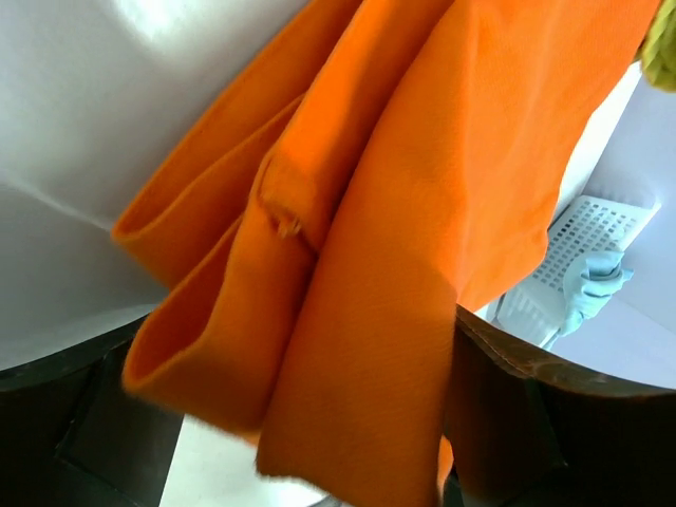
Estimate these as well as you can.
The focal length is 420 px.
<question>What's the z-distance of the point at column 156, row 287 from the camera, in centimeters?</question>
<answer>Close to 14.1 cm.</answer>
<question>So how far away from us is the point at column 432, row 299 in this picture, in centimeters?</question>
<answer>Approximately 9.2 cm.</answer>
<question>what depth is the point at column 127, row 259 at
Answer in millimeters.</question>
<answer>I'd say 125 mm.</answer>
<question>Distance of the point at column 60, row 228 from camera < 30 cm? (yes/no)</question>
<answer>yes</answer>
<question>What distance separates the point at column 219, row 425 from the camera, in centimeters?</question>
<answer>Close to 9.6 cm.</answer>
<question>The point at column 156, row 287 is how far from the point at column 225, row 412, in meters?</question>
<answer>About 0.063 m.</answer>
